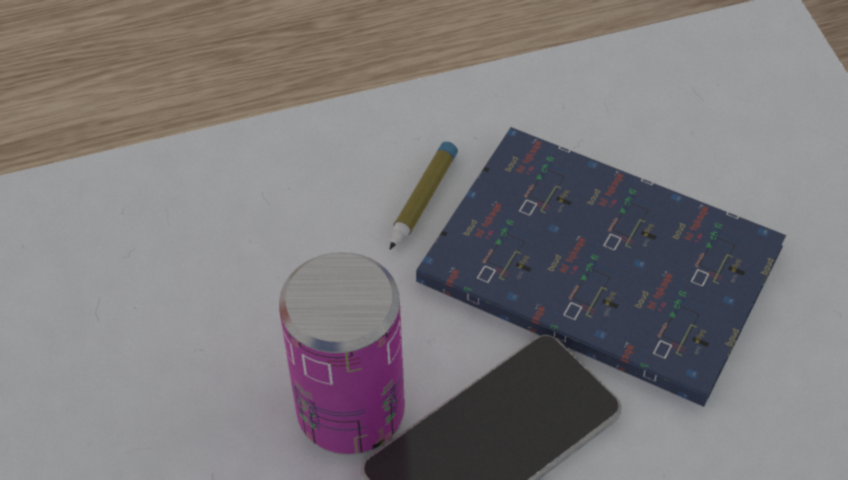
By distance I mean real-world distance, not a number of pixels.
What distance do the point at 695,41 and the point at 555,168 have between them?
169 mm

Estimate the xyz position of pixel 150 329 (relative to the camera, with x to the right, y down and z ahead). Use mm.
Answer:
(-173, 57, 950)

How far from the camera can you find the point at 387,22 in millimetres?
2210

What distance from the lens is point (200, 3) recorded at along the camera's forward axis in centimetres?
223.9

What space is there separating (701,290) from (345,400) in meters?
0.25

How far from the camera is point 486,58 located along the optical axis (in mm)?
2164

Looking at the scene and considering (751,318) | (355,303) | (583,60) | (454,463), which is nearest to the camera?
(355,303)

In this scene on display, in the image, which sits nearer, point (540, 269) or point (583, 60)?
point (540, 269)

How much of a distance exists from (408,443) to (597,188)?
22.5 centimetres

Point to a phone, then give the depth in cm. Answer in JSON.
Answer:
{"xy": [504, 422], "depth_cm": 89.7}

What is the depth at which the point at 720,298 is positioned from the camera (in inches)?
37.11

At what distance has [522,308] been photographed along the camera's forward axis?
3.085ft

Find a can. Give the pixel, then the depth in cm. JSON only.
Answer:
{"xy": [344, 351], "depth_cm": 79.9}

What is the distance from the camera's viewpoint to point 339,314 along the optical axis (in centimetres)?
80.9

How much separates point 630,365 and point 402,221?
178 mm

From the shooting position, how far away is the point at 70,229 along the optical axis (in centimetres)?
99.8

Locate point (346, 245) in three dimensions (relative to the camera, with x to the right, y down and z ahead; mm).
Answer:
(-51, 4, 987)

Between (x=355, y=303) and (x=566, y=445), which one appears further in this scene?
(x=566, y=445)

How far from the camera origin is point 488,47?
2.18 metres
